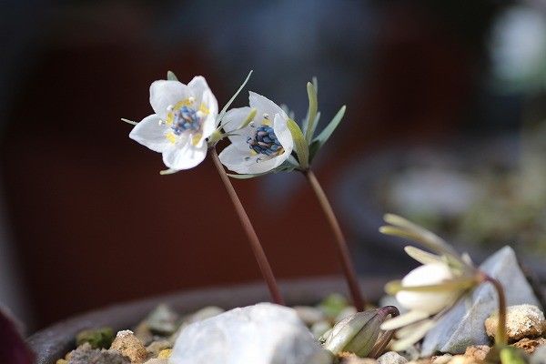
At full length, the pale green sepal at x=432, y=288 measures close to 1.8 cm.
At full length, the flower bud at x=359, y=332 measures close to 1.7 cm.
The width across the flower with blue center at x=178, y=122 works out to 2.0 cm.
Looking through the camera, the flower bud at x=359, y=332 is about 27.2 cm away.
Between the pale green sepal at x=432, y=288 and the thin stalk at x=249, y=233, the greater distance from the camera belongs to the thin stalk.
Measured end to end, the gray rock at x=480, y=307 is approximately 2.9 cm.
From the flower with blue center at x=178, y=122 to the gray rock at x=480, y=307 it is 8.0 cm.
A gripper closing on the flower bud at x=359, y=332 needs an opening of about 0.9 cm.
